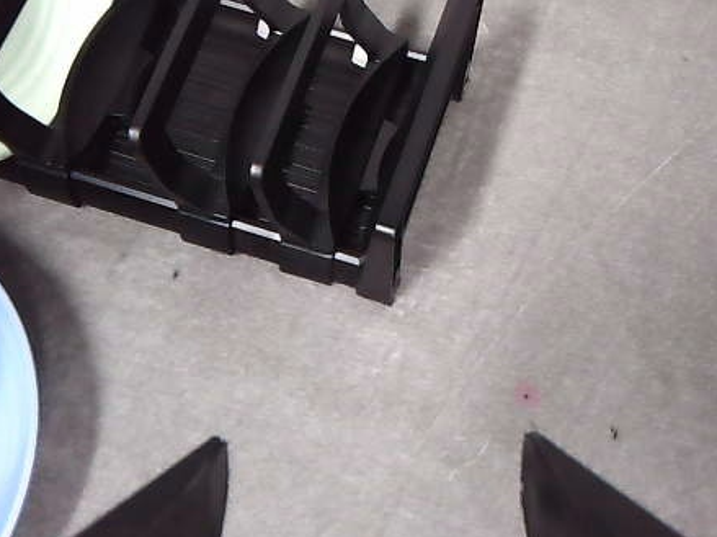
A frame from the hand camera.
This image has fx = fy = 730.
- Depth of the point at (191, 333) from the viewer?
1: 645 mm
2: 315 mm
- 2
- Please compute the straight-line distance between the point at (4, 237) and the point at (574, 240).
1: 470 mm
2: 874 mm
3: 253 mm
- 3
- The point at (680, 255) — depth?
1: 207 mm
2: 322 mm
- 2
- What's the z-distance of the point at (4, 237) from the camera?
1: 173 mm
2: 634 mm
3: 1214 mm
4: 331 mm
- 4
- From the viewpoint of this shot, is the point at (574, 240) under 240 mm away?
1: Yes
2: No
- 2
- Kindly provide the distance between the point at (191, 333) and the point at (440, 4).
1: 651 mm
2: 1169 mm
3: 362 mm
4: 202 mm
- 4
